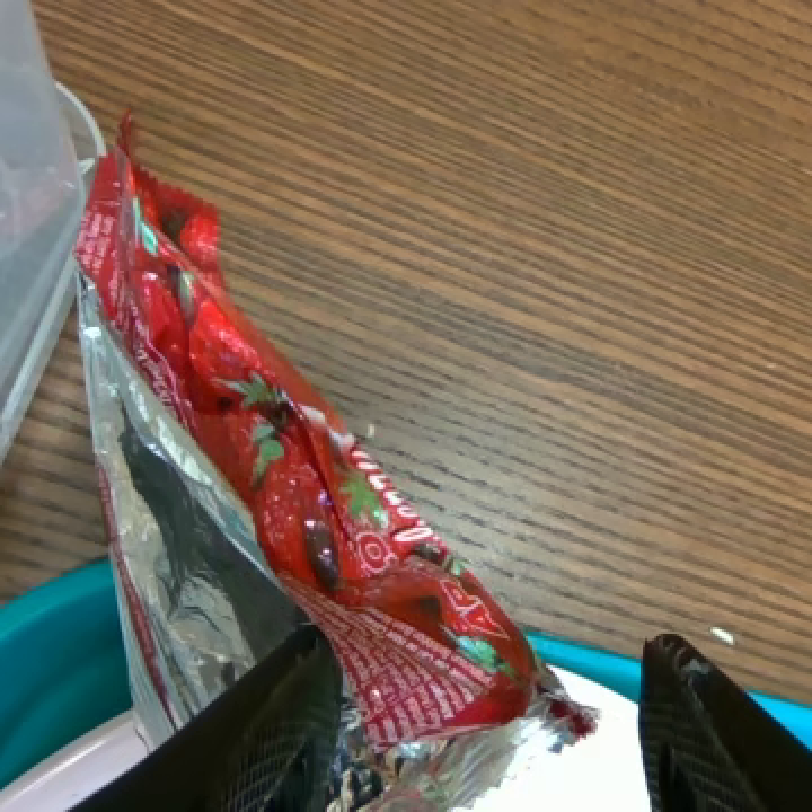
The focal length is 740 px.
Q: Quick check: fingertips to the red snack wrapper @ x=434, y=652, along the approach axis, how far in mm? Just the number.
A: 5
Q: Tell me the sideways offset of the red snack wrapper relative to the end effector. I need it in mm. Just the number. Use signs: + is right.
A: -7
